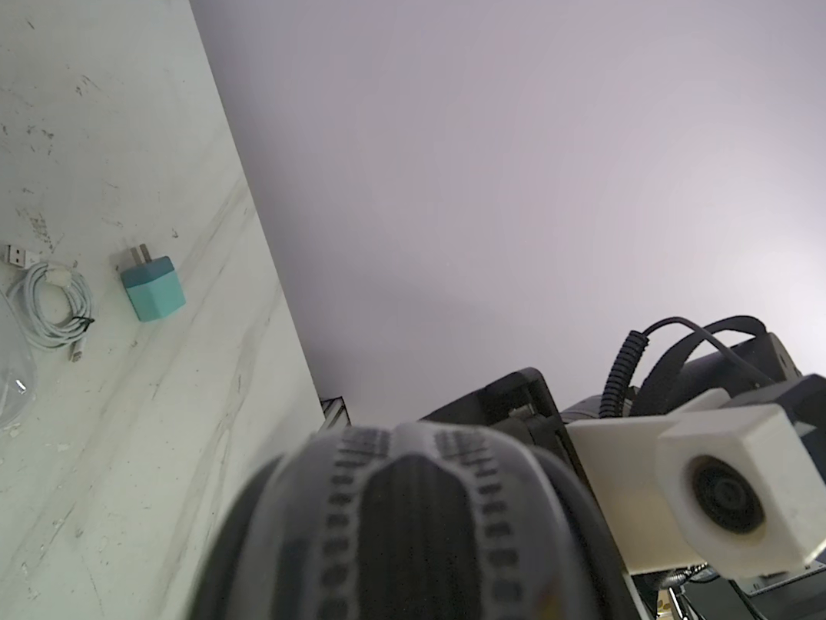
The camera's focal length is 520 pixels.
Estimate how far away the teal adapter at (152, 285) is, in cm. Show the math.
Physical span ≈ 7.0 cm
Edges: (137, 249), (165, 316)
Span in pixels = √((165 − 137)² + (316 − 249)²) = 73 px
Distance = focal length × physical span / span in pixels = 520 × 7.0 / 73 = 49.9 cm
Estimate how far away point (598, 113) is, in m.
0.710
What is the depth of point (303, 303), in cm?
82.8
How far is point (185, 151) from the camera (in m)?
0.595
